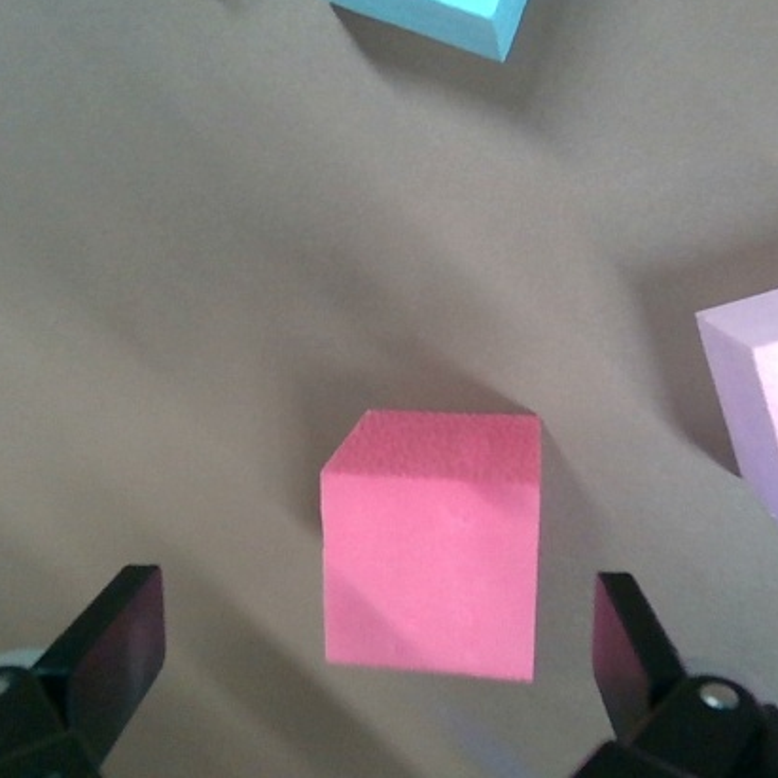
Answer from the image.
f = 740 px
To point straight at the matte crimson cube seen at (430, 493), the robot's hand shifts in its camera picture up.
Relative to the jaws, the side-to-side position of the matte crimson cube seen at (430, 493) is one centimetre right.
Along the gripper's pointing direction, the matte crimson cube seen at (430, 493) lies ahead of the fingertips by four centimetres.
